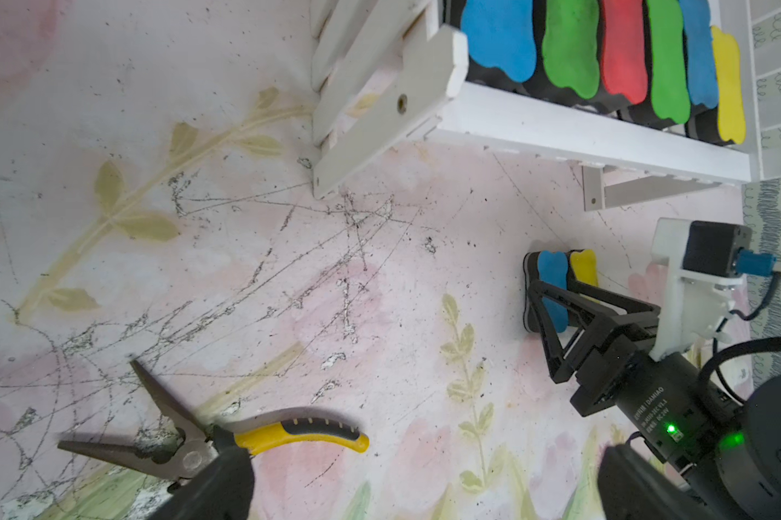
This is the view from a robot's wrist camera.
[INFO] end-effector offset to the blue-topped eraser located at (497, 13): right: 28 millimetres, up: 104 millimetres, forward: 109 millimetres
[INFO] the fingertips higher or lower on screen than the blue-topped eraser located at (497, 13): lower
